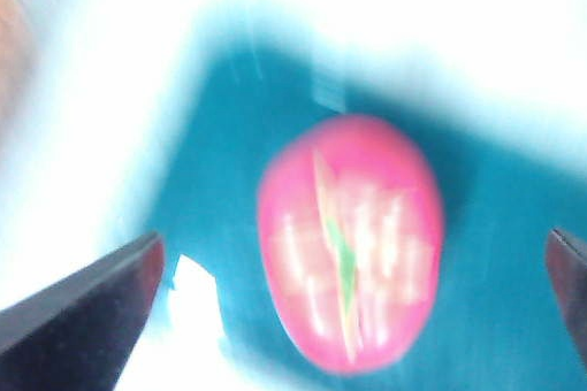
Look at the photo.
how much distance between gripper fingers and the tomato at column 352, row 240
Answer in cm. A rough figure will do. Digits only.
7

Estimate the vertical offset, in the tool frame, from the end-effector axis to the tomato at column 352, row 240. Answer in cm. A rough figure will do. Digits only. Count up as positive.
-4

